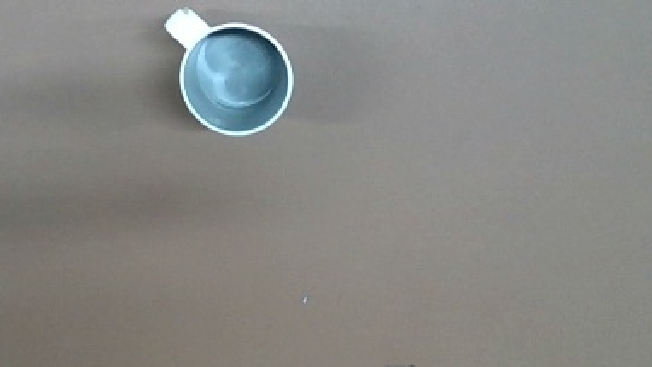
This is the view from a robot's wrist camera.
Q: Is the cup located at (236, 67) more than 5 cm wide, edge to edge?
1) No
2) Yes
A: 2
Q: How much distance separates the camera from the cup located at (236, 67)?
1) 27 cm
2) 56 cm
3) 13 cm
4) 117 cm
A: 2
